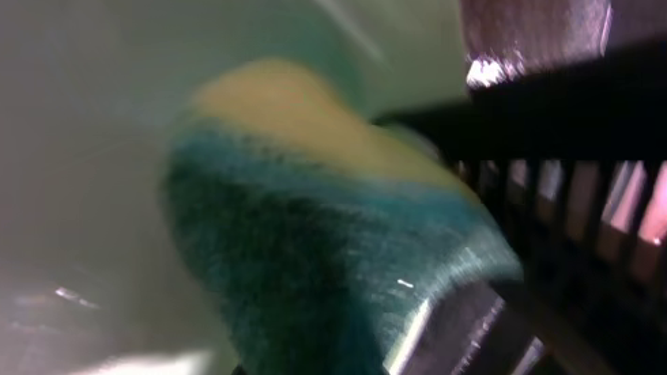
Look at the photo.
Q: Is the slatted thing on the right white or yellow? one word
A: Black
Q: depth from camera for the sponge at pixel (320, 256)
(in mm)
A: 69 millimetres
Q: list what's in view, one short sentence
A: A blurry yellow and teal sponge-like object, a black slatted rack-like item, and a shiny pale surface.
Q: How far is the point at (610, 275) beyond the point at pixel (7, 147) as seen from the camera in mm?
A: 27 millimetres
Q: Need depth of the point at (128, 4) from the camera. (in mm)
A: 60 millimetres
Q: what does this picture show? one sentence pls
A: A blurry close-up of a soft-looking two-tone object in front of a glossy greyish surface, with a dark slatted structure on the right.
